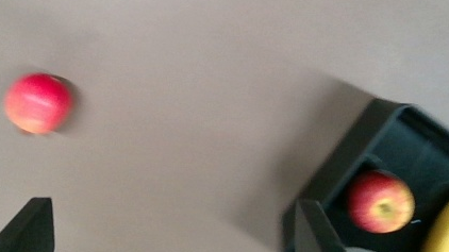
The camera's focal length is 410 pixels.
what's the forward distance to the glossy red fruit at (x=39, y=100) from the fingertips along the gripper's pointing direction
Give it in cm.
About 35.6 centimetres
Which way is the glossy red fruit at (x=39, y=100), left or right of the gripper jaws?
Left
